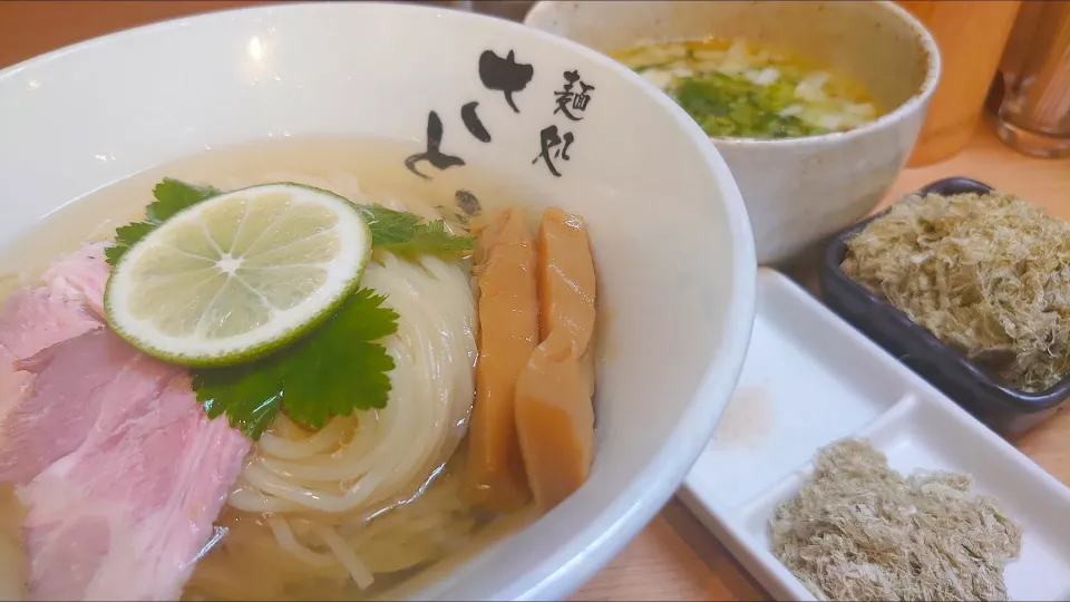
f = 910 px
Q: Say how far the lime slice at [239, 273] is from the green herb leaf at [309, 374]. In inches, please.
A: 1.0
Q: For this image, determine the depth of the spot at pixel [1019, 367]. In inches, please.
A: 8.5
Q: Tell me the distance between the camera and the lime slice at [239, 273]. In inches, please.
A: 6.5
